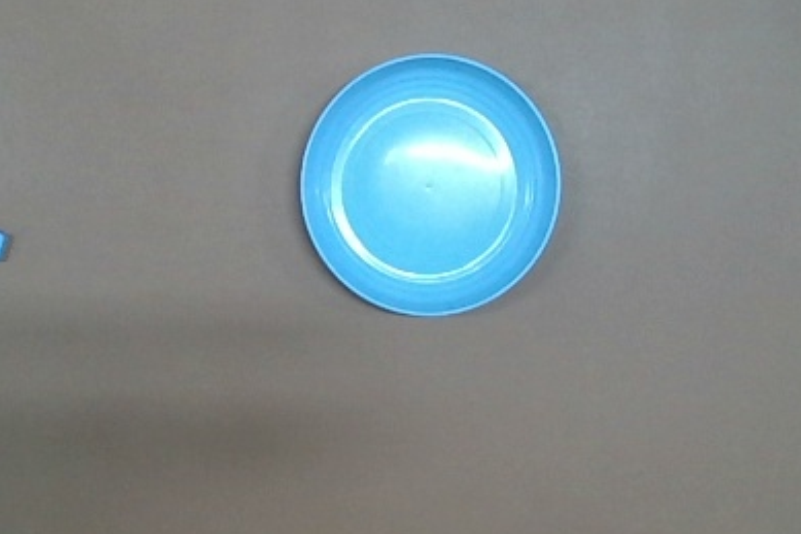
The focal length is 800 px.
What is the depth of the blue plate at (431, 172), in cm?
60.5
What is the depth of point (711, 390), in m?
0.643
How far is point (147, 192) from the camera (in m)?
0.628
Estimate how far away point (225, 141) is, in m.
0.624
